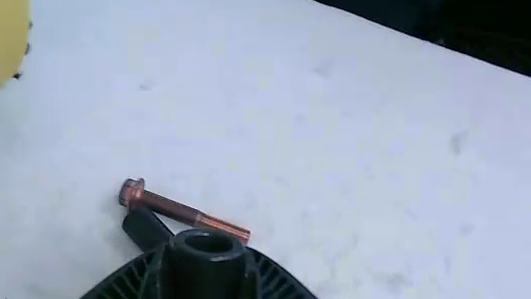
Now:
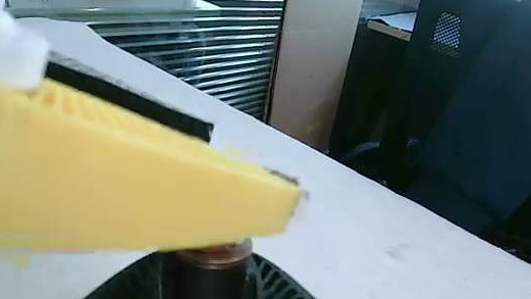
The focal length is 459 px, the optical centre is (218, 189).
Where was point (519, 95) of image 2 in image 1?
out of view
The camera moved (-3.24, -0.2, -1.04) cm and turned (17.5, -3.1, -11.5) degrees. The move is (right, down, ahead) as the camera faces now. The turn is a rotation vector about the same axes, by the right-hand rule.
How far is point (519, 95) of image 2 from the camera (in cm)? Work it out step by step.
Same point in image 1: out of view, so can't triangulate
Depth by eye ≈ 56.2 cm
